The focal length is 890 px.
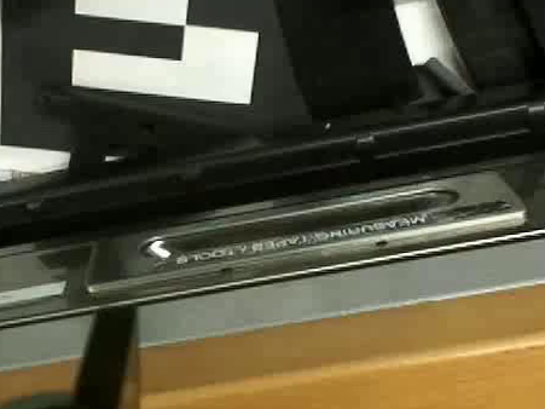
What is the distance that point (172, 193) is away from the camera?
0.497 meters

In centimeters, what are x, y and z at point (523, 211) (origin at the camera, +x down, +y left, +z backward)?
(0.3, -11.0, -40.0)

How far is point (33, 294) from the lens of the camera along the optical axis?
0.412 metres

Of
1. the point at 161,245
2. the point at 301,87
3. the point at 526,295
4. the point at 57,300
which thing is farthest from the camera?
the point at 301,87

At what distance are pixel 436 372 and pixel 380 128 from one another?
20.1 centimetres

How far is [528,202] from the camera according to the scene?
41.6 cm

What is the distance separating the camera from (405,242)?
399 mm

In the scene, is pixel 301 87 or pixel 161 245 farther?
pixel 301 87

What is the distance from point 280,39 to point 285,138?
2.28 inches

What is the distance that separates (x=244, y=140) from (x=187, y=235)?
0.298ft

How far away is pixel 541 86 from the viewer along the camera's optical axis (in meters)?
0.503

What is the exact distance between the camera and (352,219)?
0.425 m

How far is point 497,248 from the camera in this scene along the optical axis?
382 mm

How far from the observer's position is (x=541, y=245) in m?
0.380

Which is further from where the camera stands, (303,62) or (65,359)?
(303,62)

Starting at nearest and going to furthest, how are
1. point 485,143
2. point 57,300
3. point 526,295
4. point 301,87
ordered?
point 526,295 → point 57,300 → point 485,143 → point 301,87

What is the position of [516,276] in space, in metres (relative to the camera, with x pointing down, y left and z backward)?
(0.029, -0.096, -0.358)

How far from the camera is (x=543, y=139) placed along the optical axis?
1.604 feet

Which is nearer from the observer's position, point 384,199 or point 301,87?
point 384,199

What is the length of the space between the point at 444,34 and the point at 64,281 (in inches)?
10.12

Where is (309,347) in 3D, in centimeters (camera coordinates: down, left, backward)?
(5.4, -1.4, -33.5)

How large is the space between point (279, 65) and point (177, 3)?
2.72 inches

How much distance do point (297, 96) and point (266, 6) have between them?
5.5 cm
